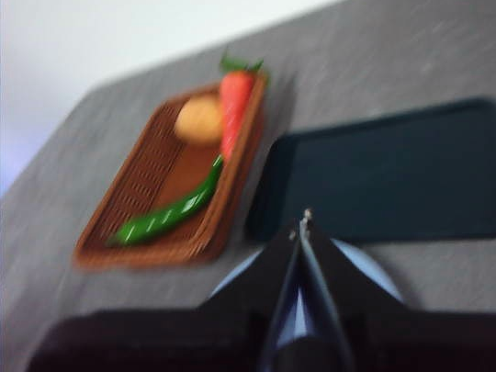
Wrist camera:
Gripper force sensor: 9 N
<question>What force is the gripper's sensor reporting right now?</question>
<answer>The gripper's force sensor is reporting 9 N.</answer>
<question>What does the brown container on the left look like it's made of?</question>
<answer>It looks like woven wicker, or a plastic made to resemble it.</answer>
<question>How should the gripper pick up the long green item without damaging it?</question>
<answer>Close the fingers gently across its narrow middle and lift it slowly, so that it isn't crushed.</answer>
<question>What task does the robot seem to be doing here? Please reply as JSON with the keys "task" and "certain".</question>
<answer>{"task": "picking up or moving vegetable-like items between containers", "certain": false}</answer>
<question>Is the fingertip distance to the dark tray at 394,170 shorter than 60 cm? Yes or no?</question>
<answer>Yes.</answer>
